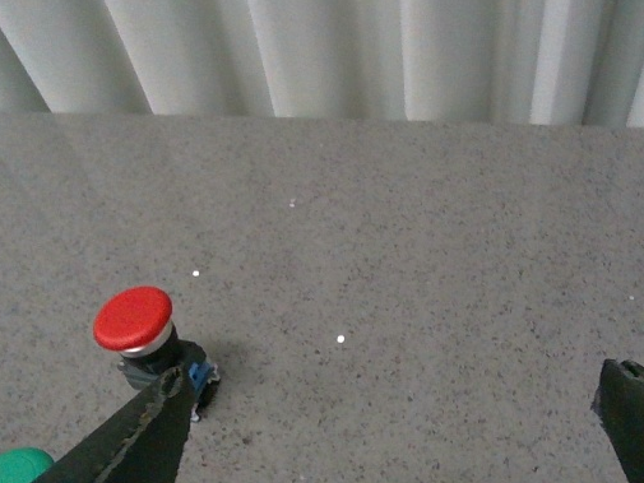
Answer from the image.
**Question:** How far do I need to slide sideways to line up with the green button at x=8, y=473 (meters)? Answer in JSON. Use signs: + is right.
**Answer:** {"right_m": -0.133}

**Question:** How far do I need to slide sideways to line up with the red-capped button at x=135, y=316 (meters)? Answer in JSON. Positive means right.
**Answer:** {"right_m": -0.106}

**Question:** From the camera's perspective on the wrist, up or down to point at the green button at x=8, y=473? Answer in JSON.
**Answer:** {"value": "down"}

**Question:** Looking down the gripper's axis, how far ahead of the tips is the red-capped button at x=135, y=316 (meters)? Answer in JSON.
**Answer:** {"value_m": 0.123}

